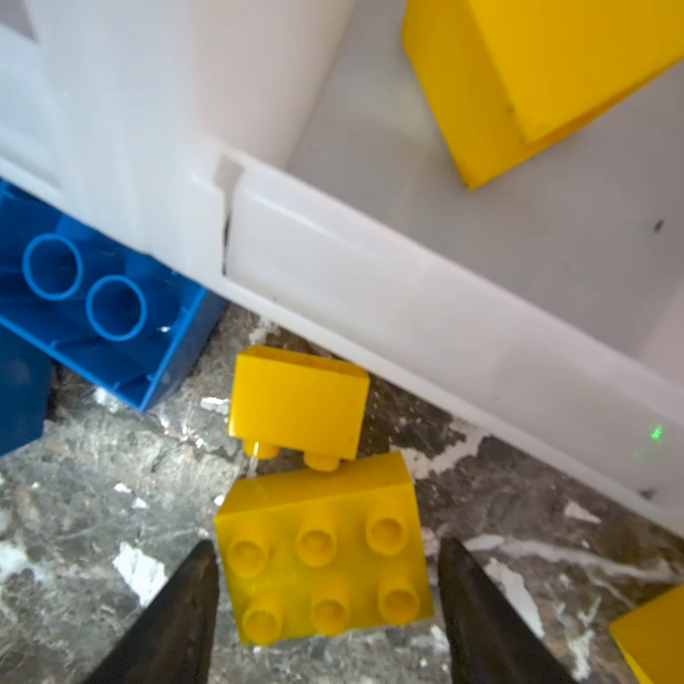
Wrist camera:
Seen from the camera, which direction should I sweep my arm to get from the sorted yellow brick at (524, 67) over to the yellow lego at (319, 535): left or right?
left

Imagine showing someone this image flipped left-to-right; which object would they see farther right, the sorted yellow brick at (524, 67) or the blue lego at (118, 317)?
the blue lego

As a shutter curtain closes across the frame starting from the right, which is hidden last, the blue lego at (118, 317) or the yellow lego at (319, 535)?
the blue lego

